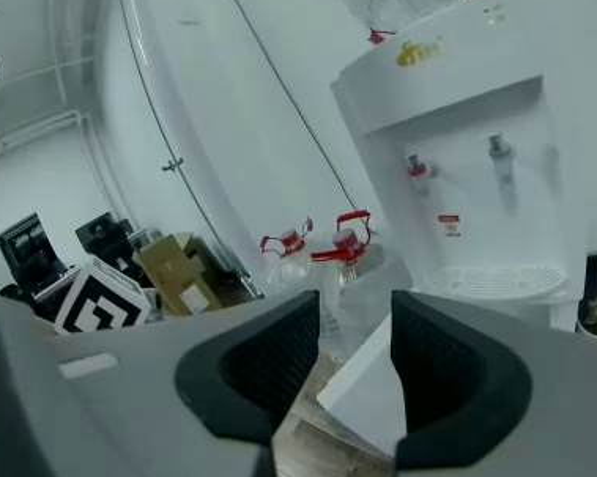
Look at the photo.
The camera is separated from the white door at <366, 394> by 16 inches.
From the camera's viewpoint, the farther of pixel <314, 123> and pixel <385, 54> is pixel <314, 123>.
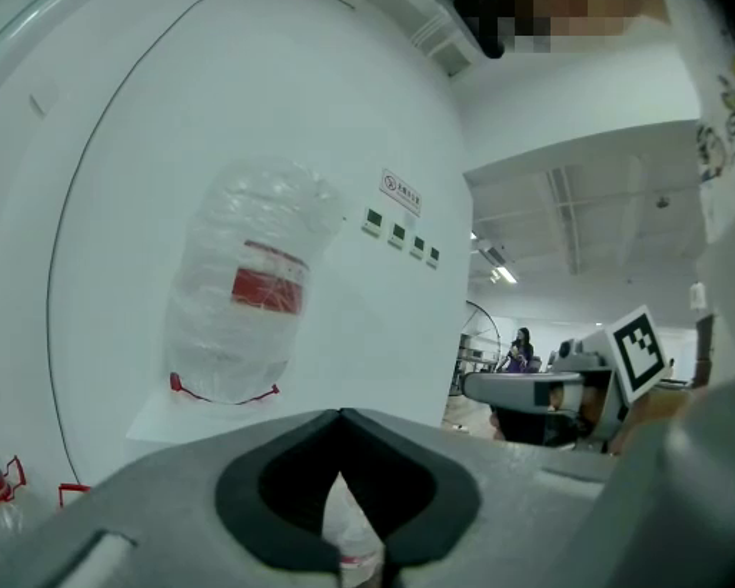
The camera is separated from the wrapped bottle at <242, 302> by 12 inches.
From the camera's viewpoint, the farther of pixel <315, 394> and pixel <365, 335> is pixel <365, 335>.
